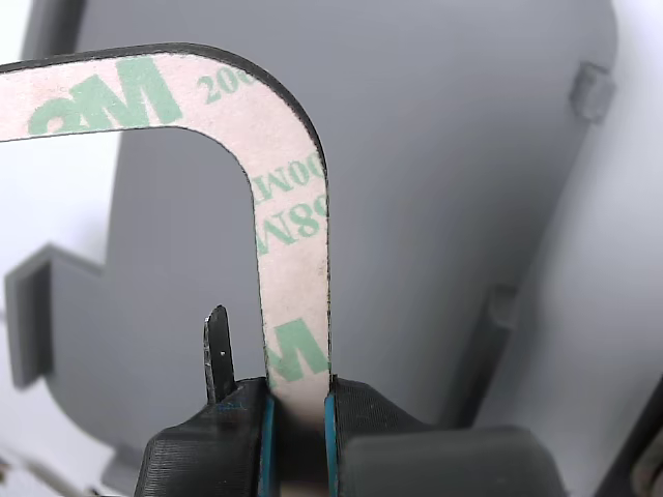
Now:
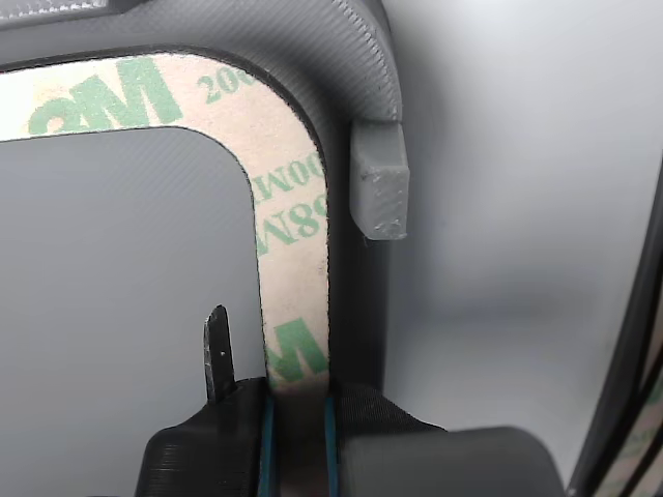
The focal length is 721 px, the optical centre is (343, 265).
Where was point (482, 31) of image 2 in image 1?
[649, 35]
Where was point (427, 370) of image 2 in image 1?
[548, 288]
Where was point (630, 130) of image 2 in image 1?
out of view
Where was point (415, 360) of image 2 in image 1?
[542, 277]
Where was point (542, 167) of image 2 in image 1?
out of view
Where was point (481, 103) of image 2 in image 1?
[638, 85]
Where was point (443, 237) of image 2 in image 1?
[590, 178]
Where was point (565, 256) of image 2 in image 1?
out of view
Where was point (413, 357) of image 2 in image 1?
[541, 273]
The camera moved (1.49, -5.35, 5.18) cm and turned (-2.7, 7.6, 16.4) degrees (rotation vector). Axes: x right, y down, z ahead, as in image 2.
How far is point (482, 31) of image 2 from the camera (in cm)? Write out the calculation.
Match in image 1: (649, 35)
Lens distortion: too large to triangulate
Depth ≈ 16.2 cm
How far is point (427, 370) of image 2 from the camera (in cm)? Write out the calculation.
Match in image 1: (548, 288)
Lens distortion: too large to triangulate
Depth ≈ 21.9 cm
